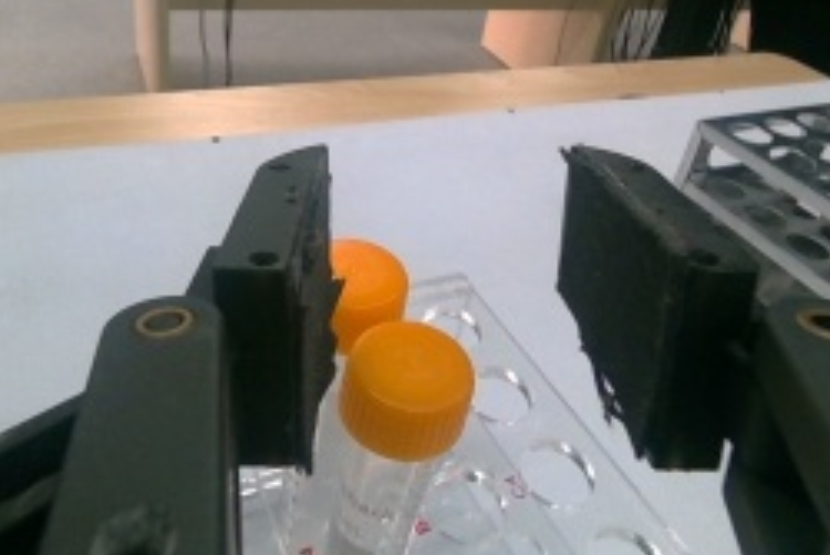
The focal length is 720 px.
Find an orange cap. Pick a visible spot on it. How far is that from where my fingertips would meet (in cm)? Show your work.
Where the fingertips would meet: at (438, 208), depth ≈ 11.2 cm
Orange cap: at (406, 380), depth ≈ 11.2 cm
Ahead = object depth - fingertip depth = 11.2 - 11.2 = 0.0 cm
Right of the fingertips ≈ -0.5 cm
Down from the fingertips ≈ 2.7 cm
Distance = √(ahead² + right² + down²) = √(0.0² + (-0.5)² + 2.7²) = 2.7 cm
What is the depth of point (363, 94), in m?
0.520
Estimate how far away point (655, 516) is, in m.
0.157
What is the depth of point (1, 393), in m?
0.245
